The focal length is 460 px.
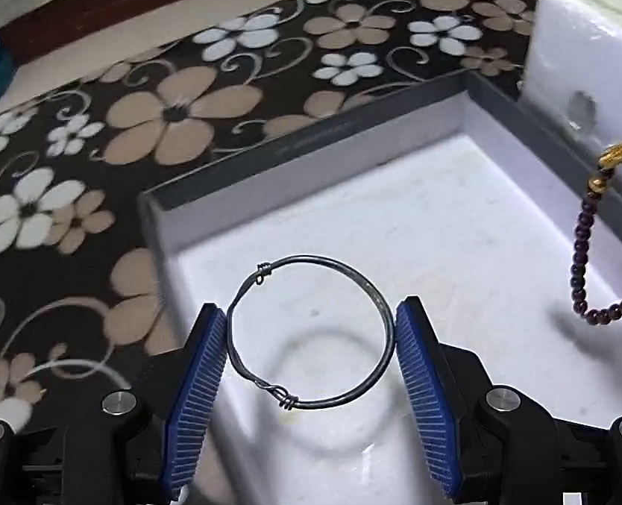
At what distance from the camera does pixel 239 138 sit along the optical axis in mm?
252

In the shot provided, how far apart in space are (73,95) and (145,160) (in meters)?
0.119

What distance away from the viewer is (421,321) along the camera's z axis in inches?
4.24

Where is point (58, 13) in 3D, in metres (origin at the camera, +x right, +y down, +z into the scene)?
(-0.839, -0.758, 1.192)

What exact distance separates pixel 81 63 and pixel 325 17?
119.0cm

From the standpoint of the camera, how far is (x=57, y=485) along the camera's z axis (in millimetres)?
63

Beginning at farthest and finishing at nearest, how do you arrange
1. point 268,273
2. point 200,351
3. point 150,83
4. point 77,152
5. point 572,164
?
point 150,83 > point 77,152 > point 572,164 > point 268,273 > point 200,351

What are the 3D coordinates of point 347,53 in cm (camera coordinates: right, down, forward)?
(2.5, -13.5, 29.1)

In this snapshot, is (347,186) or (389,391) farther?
(347,186)

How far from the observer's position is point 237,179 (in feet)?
0.631

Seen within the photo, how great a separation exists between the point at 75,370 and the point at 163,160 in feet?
0.419

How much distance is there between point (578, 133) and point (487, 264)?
72mm

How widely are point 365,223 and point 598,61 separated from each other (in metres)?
0.124

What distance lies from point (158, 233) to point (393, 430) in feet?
0.384

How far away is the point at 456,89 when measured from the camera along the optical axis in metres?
0.208

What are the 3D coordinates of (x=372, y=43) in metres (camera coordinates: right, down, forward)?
(0.043, -0.145, 0.296)

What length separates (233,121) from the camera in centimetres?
26.1

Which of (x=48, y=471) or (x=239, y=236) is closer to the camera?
(x=48, y=471)

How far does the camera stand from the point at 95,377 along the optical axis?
177 millimetres

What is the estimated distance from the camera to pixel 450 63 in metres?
0.276

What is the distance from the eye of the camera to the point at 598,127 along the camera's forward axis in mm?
161

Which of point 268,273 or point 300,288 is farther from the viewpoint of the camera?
point 300,288

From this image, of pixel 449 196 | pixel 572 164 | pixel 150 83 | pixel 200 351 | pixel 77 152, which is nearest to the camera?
pixel 200 351
